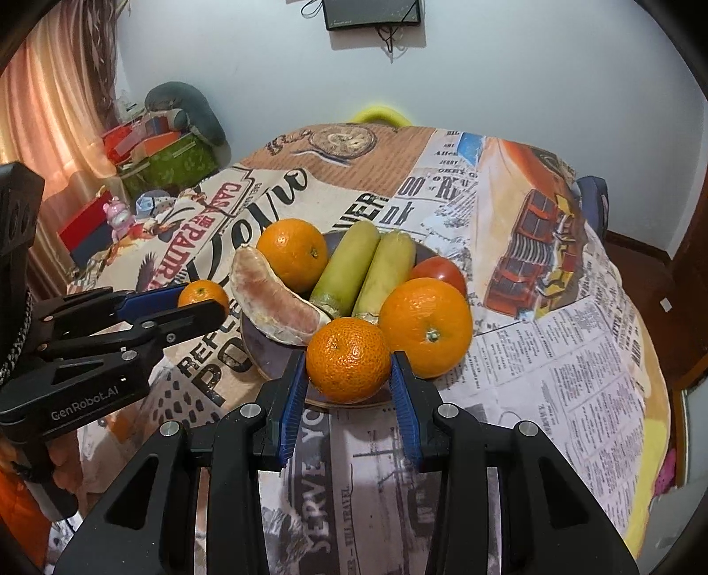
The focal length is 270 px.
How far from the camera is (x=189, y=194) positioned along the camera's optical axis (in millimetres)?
384

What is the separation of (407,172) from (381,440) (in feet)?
1.277

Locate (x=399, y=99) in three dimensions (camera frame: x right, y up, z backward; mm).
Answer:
(236, 857, -975)

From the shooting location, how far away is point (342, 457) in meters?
0.154

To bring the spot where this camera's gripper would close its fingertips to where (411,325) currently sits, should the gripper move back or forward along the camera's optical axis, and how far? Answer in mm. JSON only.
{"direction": "forward", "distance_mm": 25}

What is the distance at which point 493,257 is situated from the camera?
0.839 ft

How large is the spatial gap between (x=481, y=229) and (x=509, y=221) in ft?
0.162

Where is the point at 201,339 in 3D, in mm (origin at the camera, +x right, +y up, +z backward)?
(-140, -45, -236)

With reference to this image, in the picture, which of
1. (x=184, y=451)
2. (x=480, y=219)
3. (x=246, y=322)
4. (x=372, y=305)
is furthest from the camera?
(x=480, y=219)

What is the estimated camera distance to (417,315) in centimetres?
15.4

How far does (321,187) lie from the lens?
1.303 feet

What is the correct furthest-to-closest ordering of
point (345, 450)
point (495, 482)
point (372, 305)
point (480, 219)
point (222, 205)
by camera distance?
point (222, 205) → point (480, 219) → point (372, 305) → point (345, 450) → point (495, 482)

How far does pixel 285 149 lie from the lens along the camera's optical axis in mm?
462

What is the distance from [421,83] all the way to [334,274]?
1.157 m

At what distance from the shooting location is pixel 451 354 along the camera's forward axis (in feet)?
0.497

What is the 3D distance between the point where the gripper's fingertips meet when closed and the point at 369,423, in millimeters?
68

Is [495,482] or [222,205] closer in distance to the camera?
[495,482]

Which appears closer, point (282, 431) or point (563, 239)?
point (282, 431)

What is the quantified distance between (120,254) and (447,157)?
556mm

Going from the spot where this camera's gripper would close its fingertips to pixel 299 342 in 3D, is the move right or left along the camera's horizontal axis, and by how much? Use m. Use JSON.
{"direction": "left", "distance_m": 0.036}

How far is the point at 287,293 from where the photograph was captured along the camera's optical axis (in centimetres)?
20.9

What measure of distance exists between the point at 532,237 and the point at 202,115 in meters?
1.562

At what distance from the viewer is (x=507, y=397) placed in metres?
0.167

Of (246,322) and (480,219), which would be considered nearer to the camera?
(246,322)

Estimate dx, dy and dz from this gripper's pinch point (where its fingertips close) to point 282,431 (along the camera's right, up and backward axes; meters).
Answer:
(-0.019, -0.002, 0.061)

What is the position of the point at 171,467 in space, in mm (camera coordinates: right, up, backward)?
(-43, -43, -47)

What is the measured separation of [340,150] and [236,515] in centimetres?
51.1
